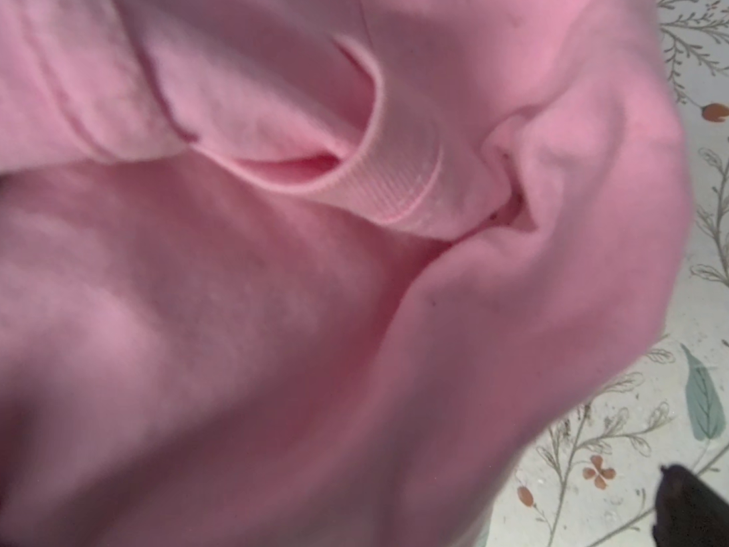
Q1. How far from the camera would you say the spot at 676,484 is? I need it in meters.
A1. 0.082 m.

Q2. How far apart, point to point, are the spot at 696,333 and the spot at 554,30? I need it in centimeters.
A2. 13.9 cm.

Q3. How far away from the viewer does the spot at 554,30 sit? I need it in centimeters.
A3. 10.6 cm.

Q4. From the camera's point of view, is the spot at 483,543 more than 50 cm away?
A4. No.

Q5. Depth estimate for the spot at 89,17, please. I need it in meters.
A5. 0.061 m.

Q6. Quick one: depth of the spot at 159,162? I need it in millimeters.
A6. 72 mm.

